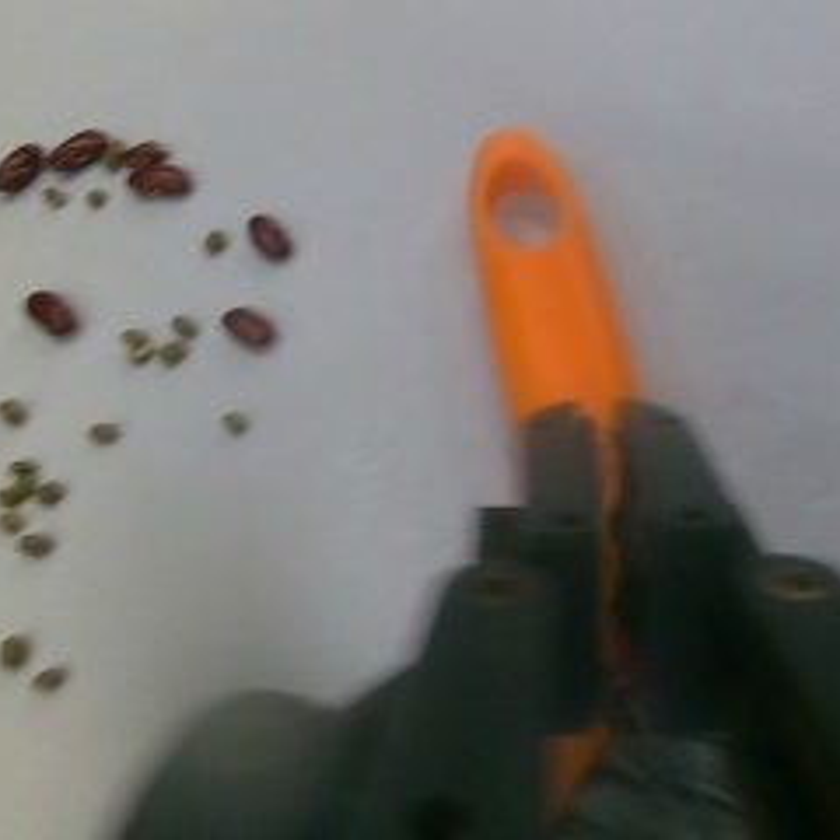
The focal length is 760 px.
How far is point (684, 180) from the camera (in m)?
0.17
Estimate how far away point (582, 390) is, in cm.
12.5
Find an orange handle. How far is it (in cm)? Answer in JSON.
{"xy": [554, 327], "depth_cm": 13.6}
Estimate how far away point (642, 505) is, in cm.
8.2
